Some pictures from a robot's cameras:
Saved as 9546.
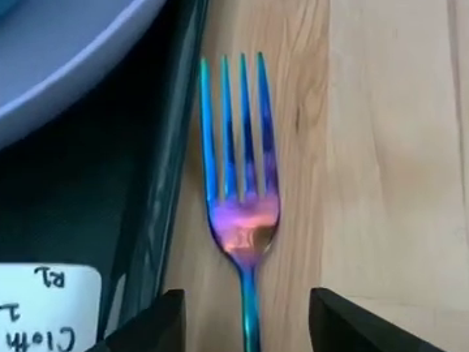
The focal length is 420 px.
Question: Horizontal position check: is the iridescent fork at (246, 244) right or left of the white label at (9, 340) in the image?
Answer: Right.

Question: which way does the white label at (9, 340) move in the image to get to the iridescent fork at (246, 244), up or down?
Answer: Up.

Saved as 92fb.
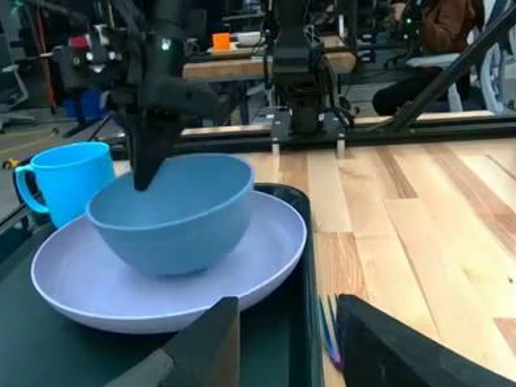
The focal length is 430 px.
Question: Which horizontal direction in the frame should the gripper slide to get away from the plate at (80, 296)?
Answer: Right.

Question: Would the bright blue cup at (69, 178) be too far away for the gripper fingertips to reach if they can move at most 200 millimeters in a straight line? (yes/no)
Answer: Yes.

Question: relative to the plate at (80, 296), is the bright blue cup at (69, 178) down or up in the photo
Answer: Up.

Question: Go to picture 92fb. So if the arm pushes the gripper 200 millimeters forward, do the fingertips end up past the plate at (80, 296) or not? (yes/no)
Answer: No.

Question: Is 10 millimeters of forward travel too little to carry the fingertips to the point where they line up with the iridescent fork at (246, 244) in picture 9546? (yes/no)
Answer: Yes.

